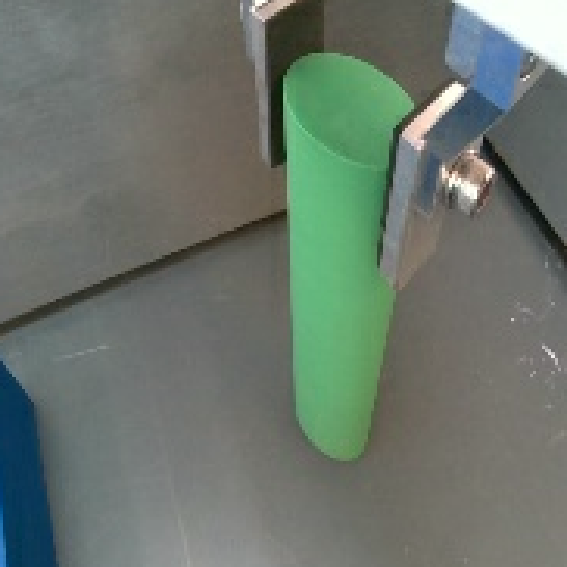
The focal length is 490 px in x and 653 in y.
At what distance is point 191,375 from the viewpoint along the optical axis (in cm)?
26.8

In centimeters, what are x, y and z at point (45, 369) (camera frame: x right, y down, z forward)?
(-13.0, 3.5, 27.3)

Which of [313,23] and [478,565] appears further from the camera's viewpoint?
[478,565]

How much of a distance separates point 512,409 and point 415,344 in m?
0.057

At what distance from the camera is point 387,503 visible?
9.09 inches

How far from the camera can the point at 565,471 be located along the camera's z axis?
0.765 ft

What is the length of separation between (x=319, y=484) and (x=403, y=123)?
0.161 meters

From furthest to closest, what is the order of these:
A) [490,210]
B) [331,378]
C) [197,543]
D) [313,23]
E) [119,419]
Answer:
[490,210] → [119,419] → [197,543] → [331,378] → [313,23]

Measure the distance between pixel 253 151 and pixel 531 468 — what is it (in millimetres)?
204

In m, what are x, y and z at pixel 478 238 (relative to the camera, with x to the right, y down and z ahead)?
(0.125, -0.022, 0.305)

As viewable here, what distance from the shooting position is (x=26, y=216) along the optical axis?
0.906ft

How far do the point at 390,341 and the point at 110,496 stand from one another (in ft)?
0.516

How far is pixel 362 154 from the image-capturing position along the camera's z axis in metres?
0.131

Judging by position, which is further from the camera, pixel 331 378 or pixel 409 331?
pixel 409 331

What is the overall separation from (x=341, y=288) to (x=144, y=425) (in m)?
0.142

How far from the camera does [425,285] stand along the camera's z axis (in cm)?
29.0

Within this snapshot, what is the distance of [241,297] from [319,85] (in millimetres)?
158

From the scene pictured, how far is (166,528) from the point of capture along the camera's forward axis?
0.231 m

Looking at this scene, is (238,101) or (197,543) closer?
(197,543)

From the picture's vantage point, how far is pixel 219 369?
0.269 metres

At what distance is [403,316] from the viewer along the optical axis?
28.0 centimetres

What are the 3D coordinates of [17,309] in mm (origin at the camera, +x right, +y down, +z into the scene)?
(-149, 11, 280)

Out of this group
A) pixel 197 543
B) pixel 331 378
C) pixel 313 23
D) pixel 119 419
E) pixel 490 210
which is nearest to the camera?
pixel 313 23
